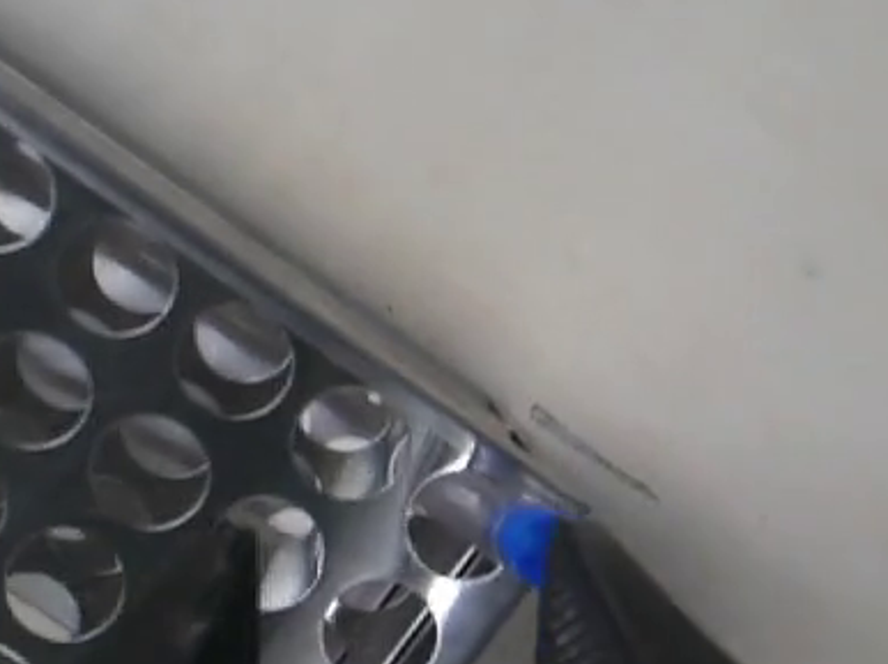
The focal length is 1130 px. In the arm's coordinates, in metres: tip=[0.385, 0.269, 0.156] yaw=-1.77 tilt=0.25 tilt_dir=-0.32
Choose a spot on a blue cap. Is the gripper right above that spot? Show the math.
Blue cap: at (527, 527)
Where the gripper would land: (382, 425)
Gap right in the image ~ 0.021 m
Gap up in the image ~ -0.009 m
Image right, in the arm's axes = (cos(yaw), sin(yaw)) = (cos(-1.77), sin(-1.77)) = (-0.198, -0.980)
Image up, in the arm's axes = (-sin(yaw), cos(yaw)) = (0.980, -0.198)
Move = gap right * image right + gap up * image up = 0.021 * (-0.198, -0.980) + (-0.009) * (0.980, -0.198) = (-0.013, -0.019) m
Goal = tip + move = (0.385, 0.269) + (-0.013, -0.019) = (0.372, 0.250) m
Distance to move = sqrt((-0.013)**2 + (-0.019)**2) = 0.023 m
Lined up (within 0.02 m)? 0.023 >= 0.02, so no
